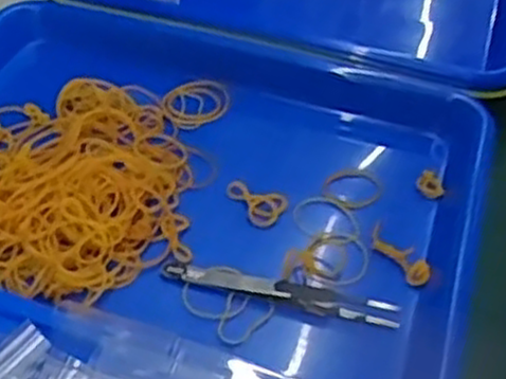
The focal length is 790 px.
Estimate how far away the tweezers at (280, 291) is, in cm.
39.9
